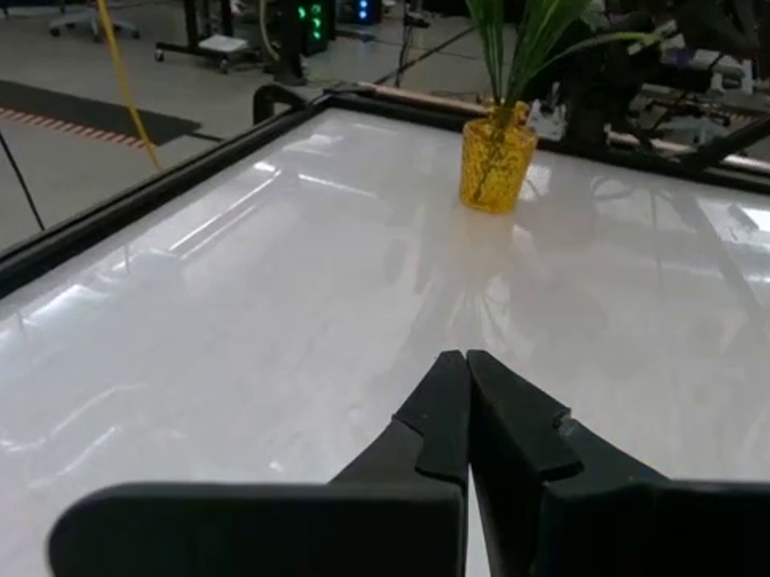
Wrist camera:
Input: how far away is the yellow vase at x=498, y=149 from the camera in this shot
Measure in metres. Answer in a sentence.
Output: The yellow vase at x=498, y=149 sits 0.49 metres from the camera.
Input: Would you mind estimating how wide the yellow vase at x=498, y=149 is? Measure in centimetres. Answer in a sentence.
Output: The estimated width of the yellow vase at x=498, y=149 is 7 centimetres.
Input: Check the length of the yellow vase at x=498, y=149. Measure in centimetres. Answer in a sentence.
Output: At its longest, the yellow vase at x=498, y=149 measures roughly 10 centimetres.
